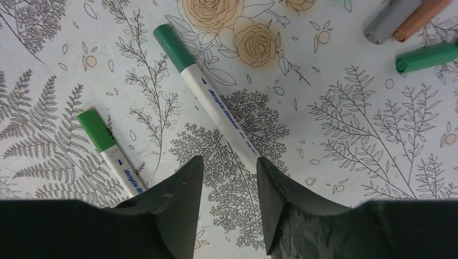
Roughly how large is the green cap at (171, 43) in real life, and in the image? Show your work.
Physical size ≈ 3.0 cm
Edge pixels: (159, 26), (187, 66)
Apparent size = √((187 - 159)² + (66 - 26)²) = 49 px
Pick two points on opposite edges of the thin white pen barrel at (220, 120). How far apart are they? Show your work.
Physical size ≈ 1.3 cm
Edge pixels: (215, 124), (231, 113)
Apparent size = √((231 - 215)² + (124 - 113)²) = 19 px
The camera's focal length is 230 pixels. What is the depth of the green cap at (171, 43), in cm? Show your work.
Distance from the camera = focal length × physical size / apparent size = 230 × 3.0 / 49 = 14.1 cm
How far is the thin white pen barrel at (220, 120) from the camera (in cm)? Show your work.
Distance from the camera = focal length × physical size / apparent size = 230 × 1.3 / 19 = 15.7 cm
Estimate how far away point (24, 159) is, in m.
0.184
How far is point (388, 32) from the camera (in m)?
0.140
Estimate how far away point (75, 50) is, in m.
0.160
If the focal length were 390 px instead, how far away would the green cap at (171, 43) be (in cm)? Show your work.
Distance from the camera = focal length × physical size / apparent size = 390 × 3.0 / 49 = 23.9 cm
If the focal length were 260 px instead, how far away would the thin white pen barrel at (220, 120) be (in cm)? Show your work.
Distance from the camera = focal length × physical size / apparent size = 260 × 1.3 / 19 = 17.8 cm
